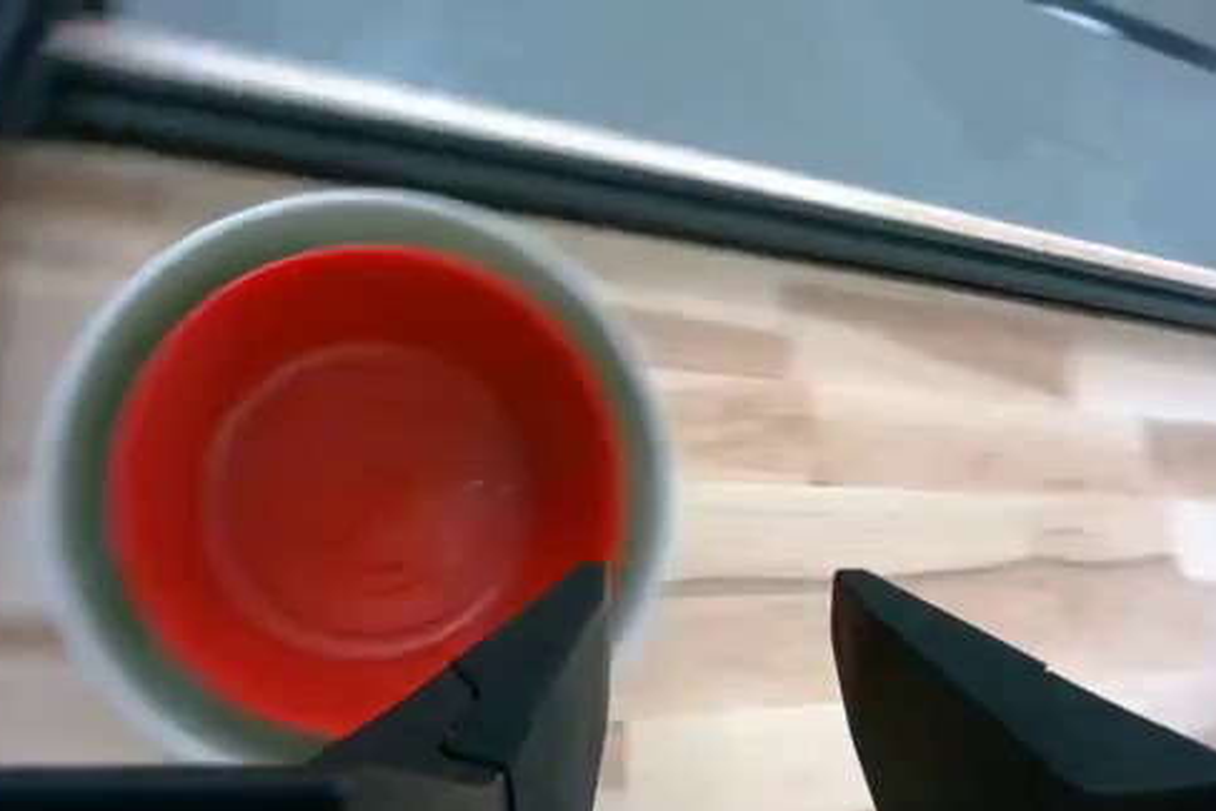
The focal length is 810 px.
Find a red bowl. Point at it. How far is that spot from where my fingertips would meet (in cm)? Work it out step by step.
Where the fingertips would meet: pixel (724, 601), depth: about 11.0 cm
Red bowl: pixel (356, 489), depth: about 25.1 cm
Ahead = object depth - fingertip depth = 25.1 - 11.0 = 14.1 cm
Right of the fingertips: about -10.1 cm
Down from the fingertips: about -1.0 cm
Distance = sqrt(ahead^2 + right^2 + down^2) = sqrt(14.1^2 + (-10.1)^2 + (-1.0)^2) = 17.4 cm
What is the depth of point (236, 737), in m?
0.184
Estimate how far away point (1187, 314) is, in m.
0.463
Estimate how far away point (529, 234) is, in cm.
31.2
